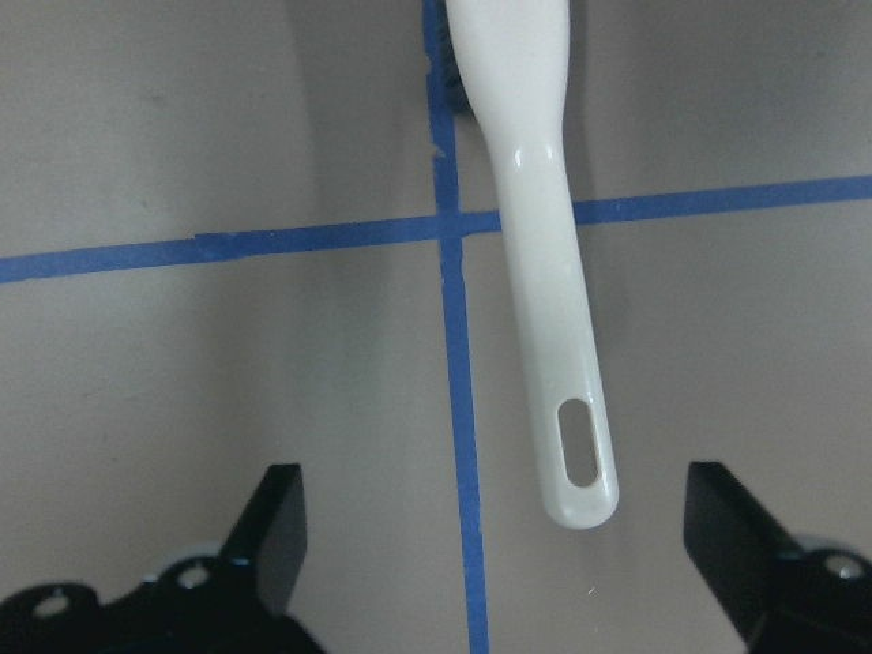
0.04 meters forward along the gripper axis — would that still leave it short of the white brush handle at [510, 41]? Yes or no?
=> Yes
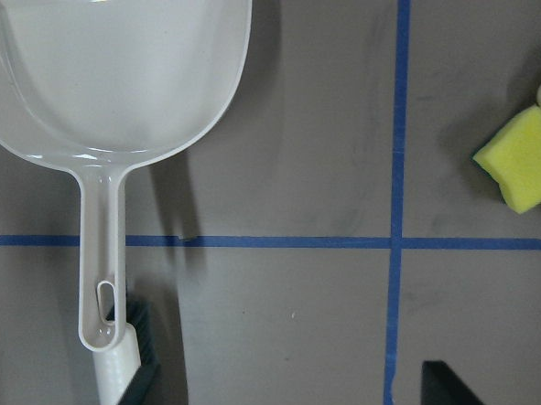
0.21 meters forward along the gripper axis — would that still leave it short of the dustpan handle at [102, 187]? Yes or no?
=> No
